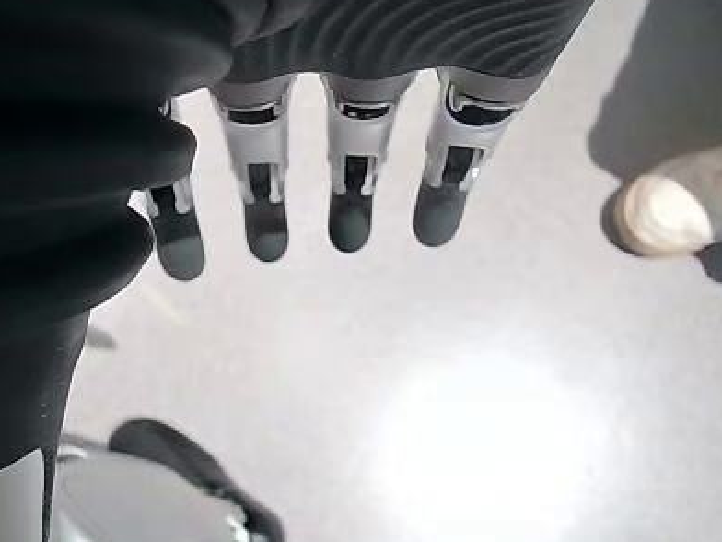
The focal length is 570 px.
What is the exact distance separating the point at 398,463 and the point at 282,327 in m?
0.192

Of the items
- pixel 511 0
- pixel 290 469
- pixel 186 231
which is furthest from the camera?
pixel 290 469

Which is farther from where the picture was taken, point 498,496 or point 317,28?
point 498,496

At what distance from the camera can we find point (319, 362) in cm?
60.6

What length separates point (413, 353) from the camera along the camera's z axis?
62.0 cm

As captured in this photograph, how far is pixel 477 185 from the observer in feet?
2.214

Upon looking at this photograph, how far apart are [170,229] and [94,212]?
7.7 centimetres

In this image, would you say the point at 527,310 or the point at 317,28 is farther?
the point at 527,310

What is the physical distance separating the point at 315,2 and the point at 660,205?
0.641m

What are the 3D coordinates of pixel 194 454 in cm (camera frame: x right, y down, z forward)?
(-17.1, 18.8, 55.2)

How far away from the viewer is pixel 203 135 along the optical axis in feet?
2.144

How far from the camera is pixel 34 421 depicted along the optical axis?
5.9cm

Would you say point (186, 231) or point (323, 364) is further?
point (323, 364)

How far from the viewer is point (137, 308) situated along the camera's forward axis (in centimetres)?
59.8

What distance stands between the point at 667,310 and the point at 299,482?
45.1cm

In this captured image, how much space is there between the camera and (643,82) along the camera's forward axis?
0.731 meters

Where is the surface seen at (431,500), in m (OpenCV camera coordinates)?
(0.074, 0.242, 0.584)

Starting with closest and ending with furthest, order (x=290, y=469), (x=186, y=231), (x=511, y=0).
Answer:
(x=511, y=0) → (x=186, y=231) → (x=290, y=469)

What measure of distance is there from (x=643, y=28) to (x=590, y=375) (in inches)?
16.80

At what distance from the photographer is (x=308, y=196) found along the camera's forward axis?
65.1 cm

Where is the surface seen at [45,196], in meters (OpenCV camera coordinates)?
(-0.028, -0.007, 0.049)

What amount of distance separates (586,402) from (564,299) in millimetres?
115

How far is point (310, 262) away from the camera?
0.632 metres
